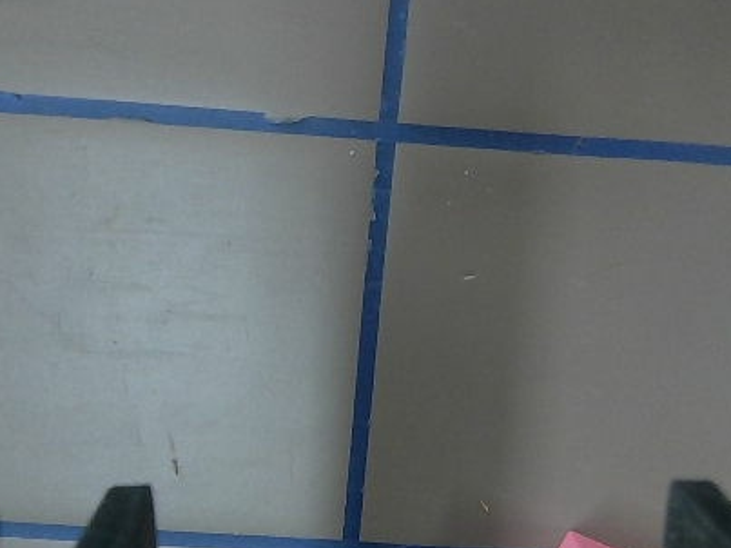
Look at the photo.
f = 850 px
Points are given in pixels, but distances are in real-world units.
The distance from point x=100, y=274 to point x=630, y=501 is 12.6 inches.
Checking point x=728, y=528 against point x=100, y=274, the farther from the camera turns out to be point x=100, y=274.
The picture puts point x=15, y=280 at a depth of 17.4 inches.
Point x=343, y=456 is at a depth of 18.5 inches.
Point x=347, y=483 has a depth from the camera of 18.7 inches.
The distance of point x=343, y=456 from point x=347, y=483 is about 0.7 inches.
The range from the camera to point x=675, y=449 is 18.8 inches.
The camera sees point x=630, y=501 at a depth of 19.1 inches.
